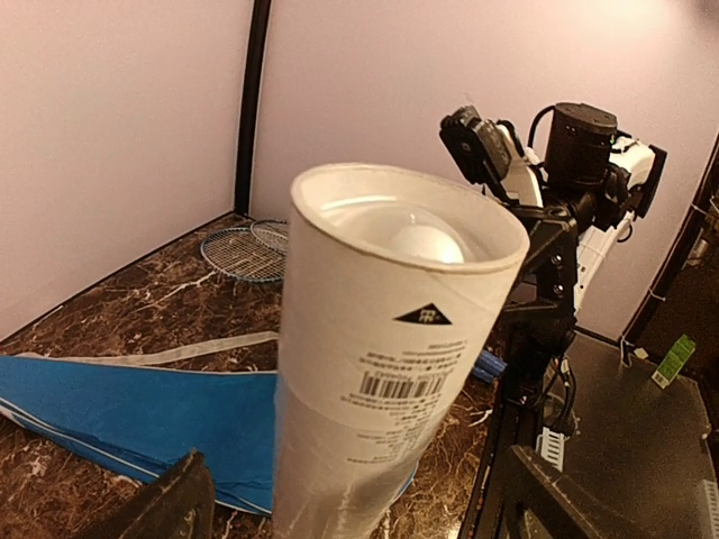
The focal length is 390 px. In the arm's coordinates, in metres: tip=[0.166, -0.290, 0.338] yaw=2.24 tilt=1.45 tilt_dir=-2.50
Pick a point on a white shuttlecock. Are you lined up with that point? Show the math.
White shuttlecock: pixel (425, 241)
Spot straight below the gripper: below the image
Offset right in the image ≈ 0.011 m
Offset up in the image ≈ 0.046 m
Image right, in the arm's axes = (cos(yaw), sin(yaw)) = (cos(2.24), sin(2.24)) = (-0.620, 0.784)
Image up, in the arm's axes = (-sin(yaw), cos(yaw)) = (-0.784, -0.620)
Move = offset right × image right + offset up × image up = 0.011 × (-0.620, 0.784) + 0.046 × (-0.784, -0.620) = (-0.043, -0.020) m
Target = tip + move = (0.166, -0.290) + (-0.043, -0.020) = (0.123, -0.310) m
Distance to move = √((-0.043)² + (-0.020)²) = 0.047 m
Lined up (within 0.02 m)? 0.047 ≥ 0.02, so no
